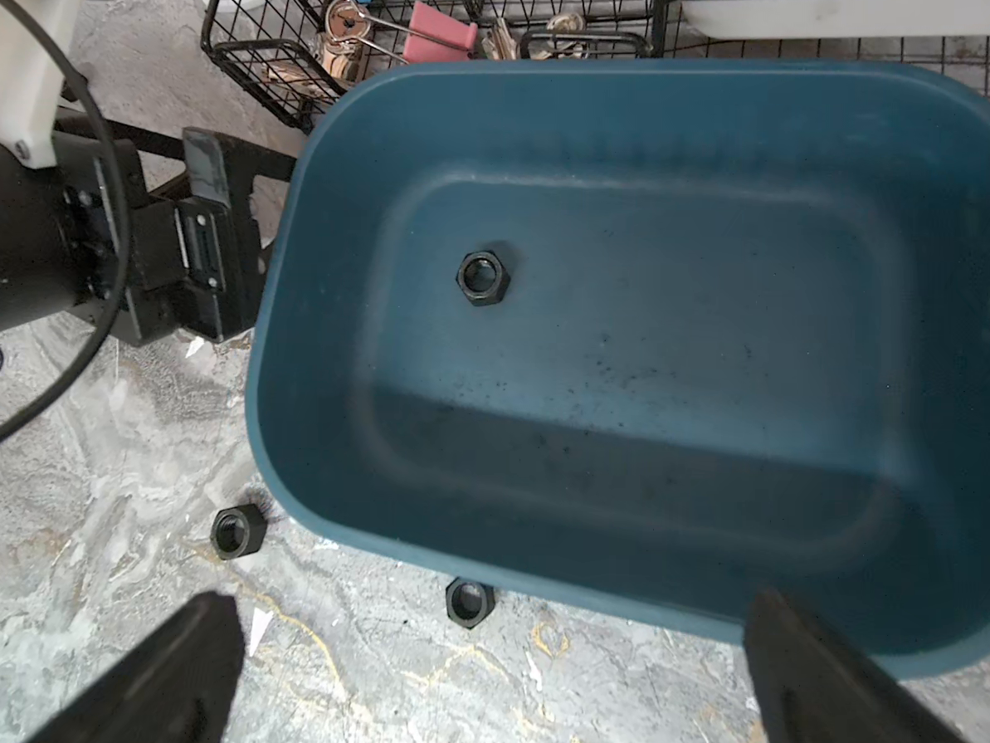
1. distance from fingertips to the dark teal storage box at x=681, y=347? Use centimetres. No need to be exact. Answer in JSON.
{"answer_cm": 16}
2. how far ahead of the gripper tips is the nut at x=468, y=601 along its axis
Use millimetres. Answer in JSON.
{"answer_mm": 93}
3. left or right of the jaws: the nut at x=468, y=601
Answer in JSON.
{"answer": "left"}
